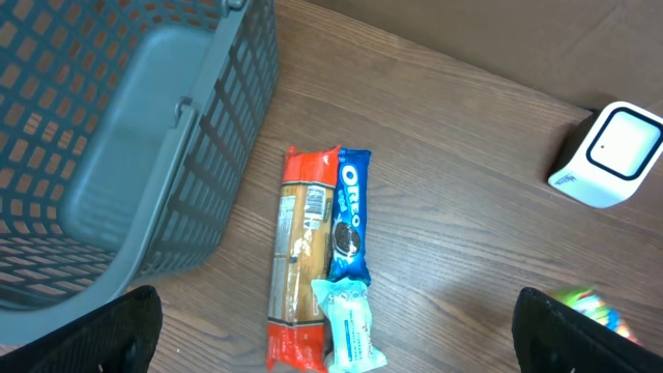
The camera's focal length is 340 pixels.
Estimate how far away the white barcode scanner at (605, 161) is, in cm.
43.9
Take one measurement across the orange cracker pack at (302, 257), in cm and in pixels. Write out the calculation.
Physical span ~ 7.1 cm
Edges: (273, 256), (327, 259)
Span in pixels = sqrt((327 - 273)**2 + (259 - 256)**2) = 54 px
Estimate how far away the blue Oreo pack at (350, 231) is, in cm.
48.1
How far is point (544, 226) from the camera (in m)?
0.49
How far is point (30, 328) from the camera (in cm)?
19.9
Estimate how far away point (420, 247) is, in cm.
48.5
